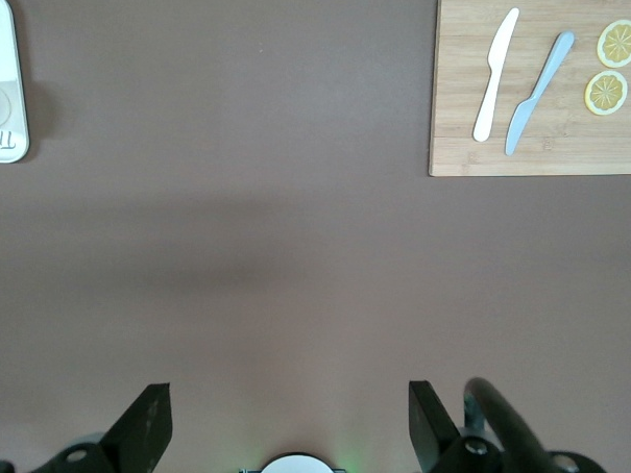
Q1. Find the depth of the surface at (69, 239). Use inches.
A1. 23.4 in

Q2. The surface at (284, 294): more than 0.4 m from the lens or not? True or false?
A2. True

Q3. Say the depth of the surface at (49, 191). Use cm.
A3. 57.8 cm

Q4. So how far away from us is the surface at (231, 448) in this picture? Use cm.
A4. 69.0 cm

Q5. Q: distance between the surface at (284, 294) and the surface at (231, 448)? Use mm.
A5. 301 mm

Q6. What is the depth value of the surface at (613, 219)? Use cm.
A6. 61.9 cm

